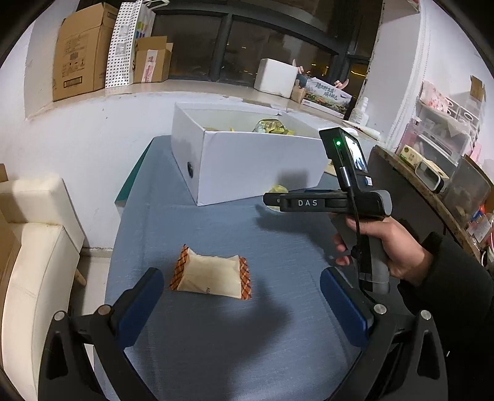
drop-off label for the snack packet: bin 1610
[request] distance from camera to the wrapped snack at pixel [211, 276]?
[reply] 7 inches.
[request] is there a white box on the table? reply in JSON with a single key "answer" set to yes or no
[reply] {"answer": "yes"}
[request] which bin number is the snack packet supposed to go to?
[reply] The snack packet goes to bin 1610.
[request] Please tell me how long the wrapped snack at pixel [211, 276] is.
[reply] 3 inches.
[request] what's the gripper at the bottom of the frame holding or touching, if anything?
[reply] nothing, it's empty
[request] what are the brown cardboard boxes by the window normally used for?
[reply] storing or shipping things
